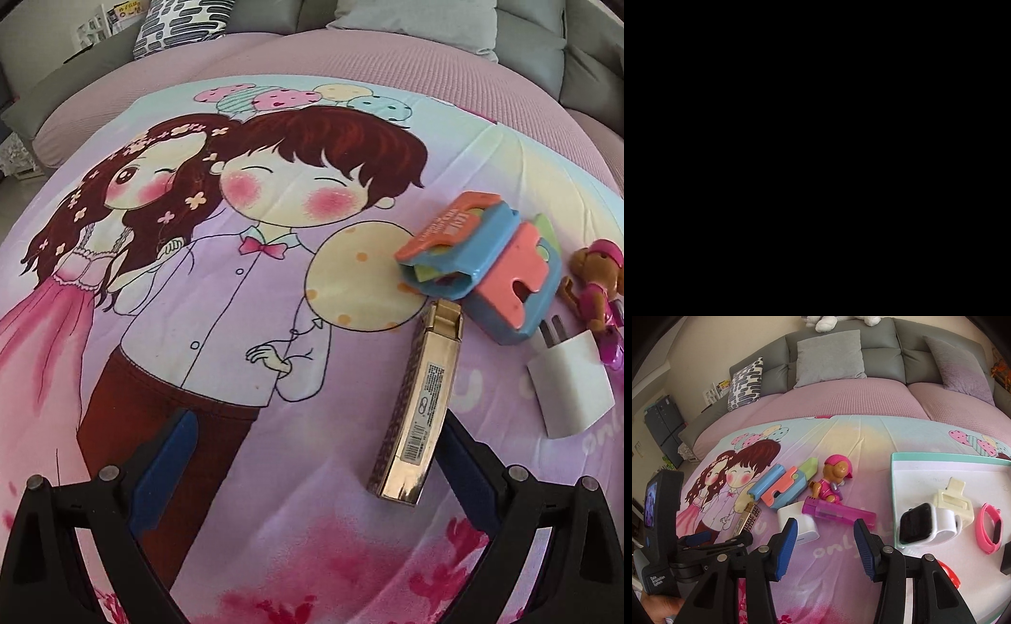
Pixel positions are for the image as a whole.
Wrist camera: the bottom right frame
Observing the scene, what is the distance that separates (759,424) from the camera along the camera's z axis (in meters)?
0.47

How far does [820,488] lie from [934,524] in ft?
0.42

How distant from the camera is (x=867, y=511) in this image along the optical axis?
15.2 centimetres

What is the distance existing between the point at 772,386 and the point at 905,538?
46.14 inches

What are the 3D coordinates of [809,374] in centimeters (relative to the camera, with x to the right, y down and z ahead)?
(-7.6, -58.5, 62.0)

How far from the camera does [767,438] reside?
1.092ft

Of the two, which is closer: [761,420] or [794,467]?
[794,467]

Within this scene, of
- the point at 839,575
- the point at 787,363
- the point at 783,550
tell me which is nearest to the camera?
the point at 783,550

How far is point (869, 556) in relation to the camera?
0.234ft

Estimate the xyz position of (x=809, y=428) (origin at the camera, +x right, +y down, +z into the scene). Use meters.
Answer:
(-0.032, -0.125, 0.314)

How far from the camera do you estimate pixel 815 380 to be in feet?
2.07

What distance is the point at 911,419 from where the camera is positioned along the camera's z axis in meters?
0.27

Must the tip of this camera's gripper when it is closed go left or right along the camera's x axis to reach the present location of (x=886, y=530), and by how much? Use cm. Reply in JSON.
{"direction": "right", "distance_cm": 6.8}

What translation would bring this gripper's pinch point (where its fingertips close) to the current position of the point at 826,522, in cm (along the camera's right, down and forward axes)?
(0.2, 1.0, 4.1)

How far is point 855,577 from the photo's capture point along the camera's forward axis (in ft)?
0.40

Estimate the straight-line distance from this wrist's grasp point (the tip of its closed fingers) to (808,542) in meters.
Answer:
0.05

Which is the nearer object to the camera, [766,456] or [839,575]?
[839,575]

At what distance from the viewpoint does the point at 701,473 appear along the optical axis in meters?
0.32

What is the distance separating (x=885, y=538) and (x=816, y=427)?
269 millimetres

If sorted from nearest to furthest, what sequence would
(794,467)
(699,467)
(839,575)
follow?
1. (839,575)
2. (794,467)
3. (699,467)

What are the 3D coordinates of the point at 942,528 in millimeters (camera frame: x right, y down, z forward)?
(90, 34, 80)

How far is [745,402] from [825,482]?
1.07 metres

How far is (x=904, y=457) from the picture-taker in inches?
6.56

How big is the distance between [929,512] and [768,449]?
1.006 ft

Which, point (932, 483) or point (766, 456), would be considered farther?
point (766, 456)

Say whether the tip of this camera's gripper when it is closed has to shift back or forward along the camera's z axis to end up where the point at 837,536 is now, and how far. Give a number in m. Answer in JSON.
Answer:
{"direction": "forward", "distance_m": 0.027}

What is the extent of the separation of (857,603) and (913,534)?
0.279 feet
